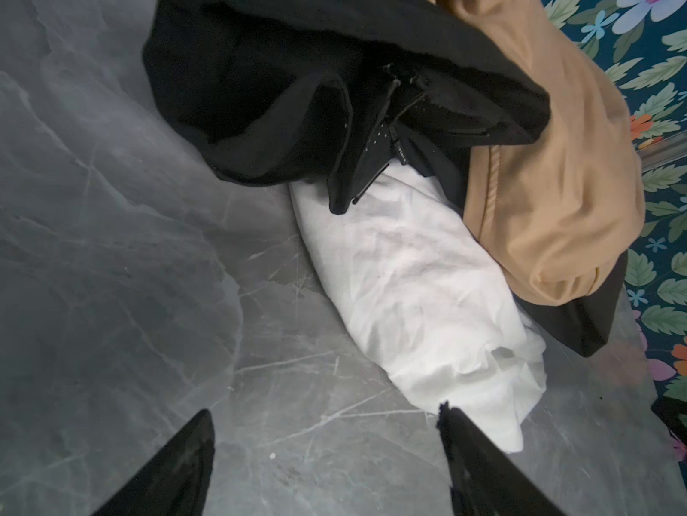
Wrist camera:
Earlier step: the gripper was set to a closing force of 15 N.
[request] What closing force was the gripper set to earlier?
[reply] 15 N
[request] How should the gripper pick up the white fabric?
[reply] Pinch a fold and lift gently
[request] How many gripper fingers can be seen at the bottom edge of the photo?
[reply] Two
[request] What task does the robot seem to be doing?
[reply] It seems to be picking up or sorting a pile of clothes.
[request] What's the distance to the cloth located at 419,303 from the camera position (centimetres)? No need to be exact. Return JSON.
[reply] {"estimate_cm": 19}
